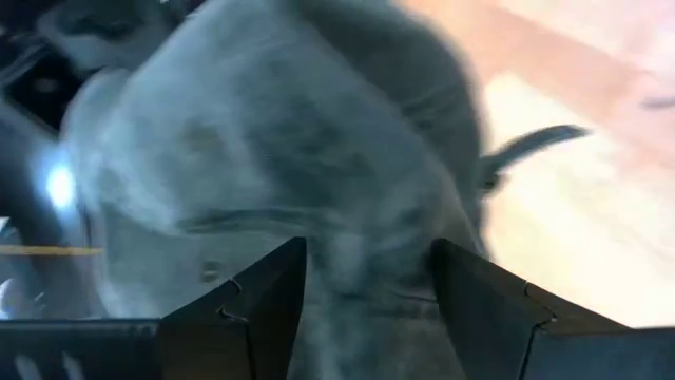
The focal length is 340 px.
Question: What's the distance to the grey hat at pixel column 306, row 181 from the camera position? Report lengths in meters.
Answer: 0.109 meters

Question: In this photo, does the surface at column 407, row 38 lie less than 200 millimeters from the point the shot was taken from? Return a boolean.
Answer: true

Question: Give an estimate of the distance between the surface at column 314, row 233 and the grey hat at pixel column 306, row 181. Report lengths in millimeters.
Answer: 17 millimeters

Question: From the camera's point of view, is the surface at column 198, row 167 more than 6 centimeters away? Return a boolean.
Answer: true

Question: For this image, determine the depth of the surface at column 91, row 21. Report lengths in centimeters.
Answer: 17.9 centimeters

